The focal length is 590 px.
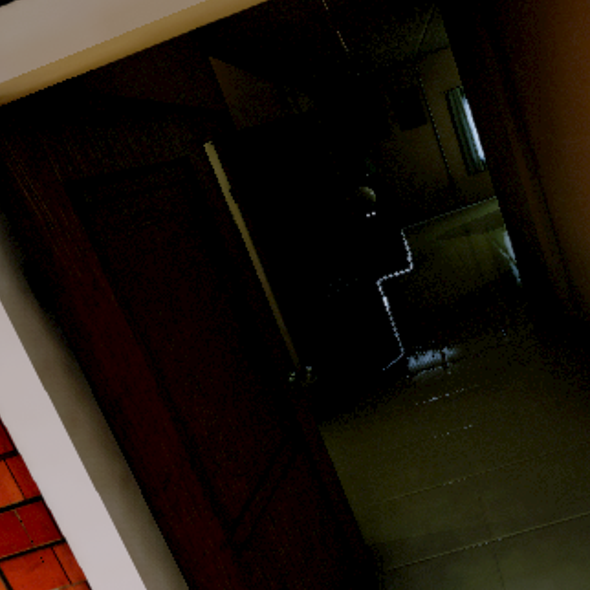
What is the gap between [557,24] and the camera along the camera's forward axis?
243 centimetres

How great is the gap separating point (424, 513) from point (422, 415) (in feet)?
3.29

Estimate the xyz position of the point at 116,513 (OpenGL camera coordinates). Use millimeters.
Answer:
(-409, -514, -1478)

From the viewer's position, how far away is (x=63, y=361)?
1.47 meters

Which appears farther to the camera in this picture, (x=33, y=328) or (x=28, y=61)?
(x=33, y=328)

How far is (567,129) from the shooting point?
2.80 metres

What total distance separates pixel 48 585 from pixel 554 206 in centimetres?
331

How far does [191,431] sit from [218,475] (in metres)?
0.18

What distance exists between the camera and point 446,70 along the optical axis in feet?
33.2

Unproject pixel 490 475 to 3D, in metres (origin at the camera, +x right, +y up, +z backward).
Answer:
(1.00, -0.91, -2.91)

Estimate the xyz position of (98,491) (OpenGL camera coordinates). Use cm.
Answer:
(-44, -45, -144)

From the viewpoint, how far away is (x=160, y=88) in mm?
2987

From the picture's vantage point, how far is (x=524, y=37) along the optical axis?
2987mm

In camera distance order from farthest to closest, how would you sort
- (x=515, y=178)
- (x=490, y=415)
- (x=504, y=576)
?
(x=515, y=178) → (x=490, y=415) → (x=504, y=576)

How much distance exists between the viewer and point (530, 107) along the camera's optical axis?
11.0 ft

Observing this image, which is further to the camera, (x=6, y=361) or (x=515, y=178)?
(x=515, y=178)

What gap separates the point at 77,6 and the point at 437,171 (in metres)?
10.1

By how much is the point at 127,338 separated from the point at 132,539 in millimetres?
490

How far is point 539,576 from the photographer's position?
86.9 inches

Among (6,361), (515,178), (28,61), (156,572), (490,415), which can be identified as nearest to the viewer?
(28,61)

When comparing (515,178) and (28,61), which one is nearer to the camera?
(28,61)

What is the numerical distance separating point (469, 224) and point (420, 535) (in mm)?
7014

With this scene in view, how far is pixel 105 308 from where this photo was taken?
1554 millimetres
